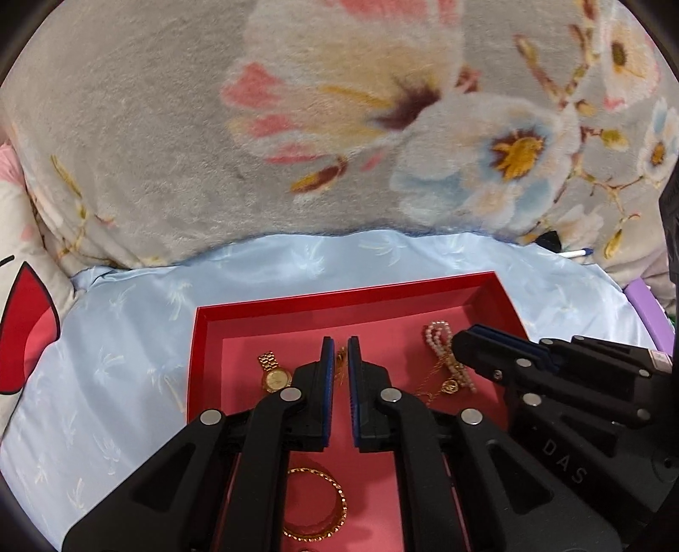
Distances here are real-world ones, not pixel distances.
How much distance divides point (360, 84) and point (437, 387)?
0.234m

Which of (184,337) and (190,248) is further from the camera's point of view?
(190,248)

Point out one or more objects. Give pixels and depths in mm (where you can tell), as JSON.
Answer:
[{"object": "plush floral blanket", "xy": [297, 128], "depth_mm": 177}, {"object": "red box", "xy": [340, 299], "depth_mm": 186}, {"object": "pendant", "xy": [448, 384], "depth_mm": 181}, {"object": "pearl bracelet", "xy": [446, 348]}, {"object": "gold watch", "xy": [274, 374], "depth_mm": 181}, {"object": "gold bangle", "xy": [316, 505]}]

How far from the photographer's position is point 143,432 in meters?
0.143

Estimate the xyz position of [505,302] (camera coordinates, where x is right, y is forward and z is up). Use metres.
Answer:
(0.135, 0.180, -0.021)

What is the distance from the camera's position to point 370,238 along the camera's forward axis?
0.272 metres

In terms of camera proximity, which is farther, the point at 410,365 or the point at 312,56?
the point at 410,365

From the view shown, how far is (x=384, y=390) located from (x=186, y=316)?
0.715 feet

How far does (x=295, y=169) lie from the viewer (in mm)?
211

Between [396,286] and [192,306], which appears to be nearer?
[396,286]

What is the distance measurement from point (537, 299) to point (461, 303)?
0.106 meters

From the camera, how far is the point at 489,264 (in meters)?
0.261

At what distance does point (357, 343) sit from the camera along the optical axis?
0.373 feet

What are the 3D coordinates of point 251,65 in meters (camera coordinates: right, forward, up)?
(-0.060, 0.128, 0.144)

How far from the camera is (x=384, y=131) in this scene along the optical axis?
18.4cm

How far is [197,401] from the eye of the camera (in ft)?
0.448

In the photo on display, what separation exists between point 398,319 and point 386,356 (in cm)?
3.6

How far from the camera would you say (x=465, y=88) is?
0.475ft
